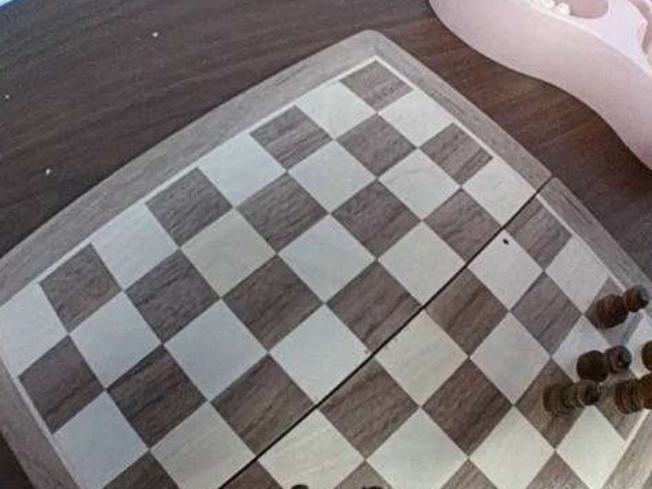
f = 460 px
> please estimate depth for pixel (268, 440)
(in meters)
Somewhere near 0.163 meters.
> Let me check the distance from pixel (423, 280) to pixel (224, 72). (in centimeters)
My estimate is 18.1 centimeters.
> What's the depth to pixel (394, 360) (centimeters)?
18.2 centimeters.
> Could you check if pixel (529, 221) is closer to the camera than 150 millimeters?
No.
